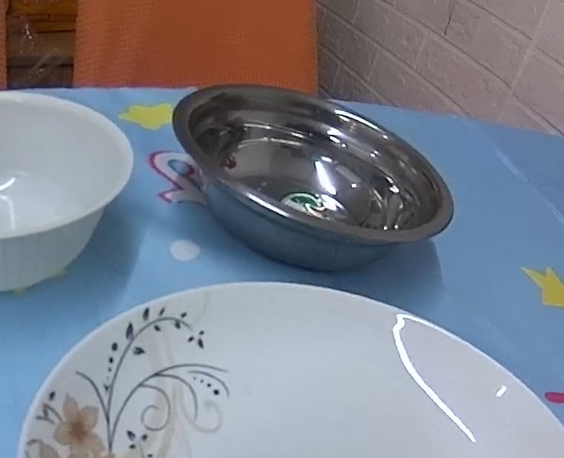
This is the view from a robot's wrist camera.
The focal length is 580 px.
1. From this vantage point, how far off is the spot at (160, 152) (cm)?
32.8
2. How much distance separates the camera from the spot at (90, 29) (cm)?
73.1
3. is the spot at (41, 160) closer than 36 cm to the camera
yes
4. What's the distance to the spot at (44, 305) from the camera position (cm)?
21.4
5. How long would a straight line from the spot at (41, 160) to the spot at (160, 152) be (cm)?
8.4
6. Please report the distance between the lens and the spot at (350, 238). Give it in cm.
24.4
7. Any idea how far the spot at (17, 400) is from the spot at (44, 305) (cm)?
4.7
